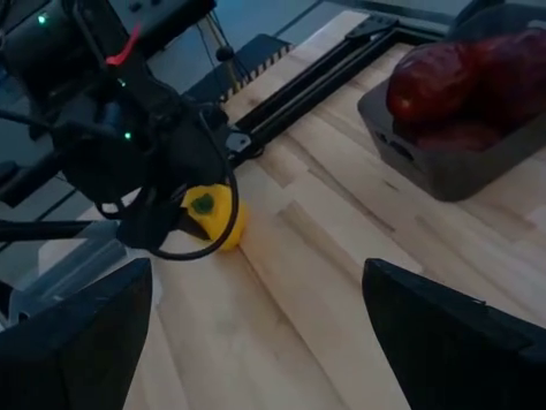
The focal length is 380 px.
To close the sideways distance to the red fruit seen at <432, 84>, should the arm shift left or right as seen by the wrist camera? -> right
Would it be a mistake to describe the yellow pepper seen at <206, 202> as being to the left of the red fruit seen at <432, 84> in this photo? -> no
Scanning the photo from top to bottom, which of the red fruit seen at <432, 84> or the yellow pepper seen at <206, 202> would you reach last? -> the yellow pepper
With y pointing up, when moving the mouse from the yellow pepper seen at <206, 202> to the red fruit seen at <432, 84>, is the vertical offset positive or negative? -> positive
